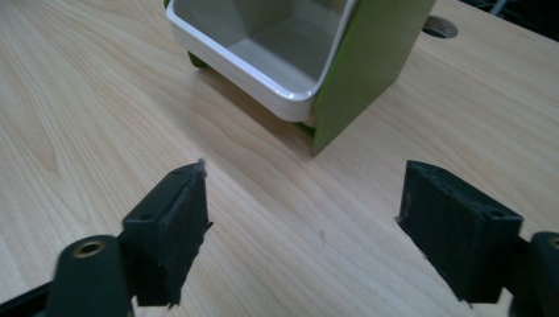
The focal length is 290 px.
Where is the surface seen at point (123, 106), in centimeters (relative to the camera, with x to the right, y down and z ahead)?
(-12.7, -4.2, 23.3)

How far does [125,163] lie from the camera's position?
0.203 metres

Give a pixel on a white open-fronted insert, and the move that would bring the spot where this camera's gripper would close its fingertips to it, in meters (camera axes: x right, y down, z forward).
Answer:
(264, 50), offset (-0.023, -0.110, 0.163)

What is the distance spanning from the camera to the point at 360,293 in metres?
0.167

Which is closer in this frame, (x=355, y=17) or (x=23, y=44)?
(x=355, y=17)

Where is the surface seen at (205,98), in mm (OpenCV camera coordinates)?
(-63, -51, 245)

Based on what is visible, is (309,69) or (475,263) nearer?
(475,263)

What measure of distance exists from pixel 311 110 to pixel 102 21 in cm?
26.6

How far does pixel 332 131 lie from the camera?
21.4 centimetres

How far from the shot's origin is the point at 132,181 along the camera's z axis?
0.196 m

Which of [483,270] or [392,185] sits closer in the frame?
[483,270]

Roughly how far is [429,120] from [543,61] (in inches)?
7.45

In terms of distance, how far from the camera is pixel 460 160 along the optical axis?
8.90 inches

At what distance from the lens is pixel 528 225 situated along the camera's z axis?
7.77 inches

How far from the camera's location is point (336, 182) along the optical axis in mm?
207

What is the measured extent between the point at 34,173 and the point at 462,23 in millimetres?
459

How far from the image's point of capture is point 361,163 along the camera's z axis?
218 millimetres

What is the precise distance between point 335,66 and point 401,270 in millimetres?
128
